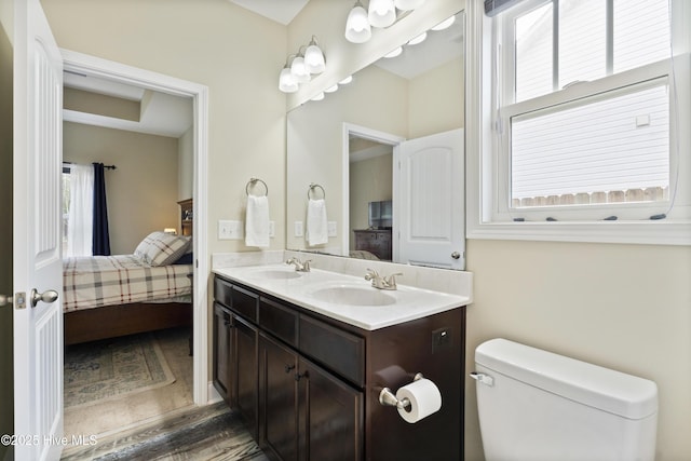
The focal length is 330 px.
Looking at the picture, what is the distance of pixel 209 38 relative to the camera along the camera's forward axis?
209 cm

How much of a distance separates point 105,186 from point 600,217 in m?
6.01

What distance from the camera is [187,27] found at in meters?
2.02

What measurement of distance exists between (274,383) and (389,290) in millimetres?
633

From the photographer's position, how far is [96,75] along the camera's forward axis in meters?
1.78

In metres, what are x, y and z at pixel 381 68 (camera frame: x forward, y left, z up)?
(1.72, -0.19, 0.84)

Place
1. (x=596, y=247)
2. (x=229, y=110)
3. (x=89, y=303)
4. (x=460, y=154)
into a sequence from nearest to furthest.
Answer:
(x=596, y=247) < (x=460, y=154) < (x=229, y=110) < (x=89, y=303)

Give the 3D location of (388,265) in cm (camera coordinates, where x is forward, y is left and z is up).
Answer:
(161, -21, -17)

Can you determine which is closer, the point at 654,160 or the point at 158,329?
the point at 654,160

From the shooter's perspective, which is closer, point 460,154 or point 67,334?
point 460,154

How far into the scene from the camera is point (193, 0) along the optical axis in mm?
2025

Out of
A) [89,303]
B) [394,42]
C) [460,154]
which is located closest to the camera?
[460,154]

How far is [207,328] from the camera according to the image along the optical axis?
2096 millimetres

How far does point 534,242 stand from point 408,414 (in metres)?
0.68

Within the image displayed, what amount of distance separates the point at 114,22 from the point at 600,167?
2369mm

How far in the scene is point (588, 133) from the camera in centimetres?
105

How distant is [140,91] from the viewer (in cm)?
404

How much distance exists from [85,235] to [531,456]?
5930 mm

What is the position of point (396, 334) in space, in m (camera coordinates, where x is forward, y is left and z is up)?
(1.04, -0.16, -0.33)

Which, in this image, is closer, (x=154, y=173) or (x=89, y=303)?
(x=89, y=303)

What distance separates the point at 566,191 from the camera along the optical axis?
1104 mm

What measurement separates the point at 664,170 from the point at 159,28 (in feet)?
7.95

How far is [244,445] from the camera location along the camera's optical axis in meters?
1.66
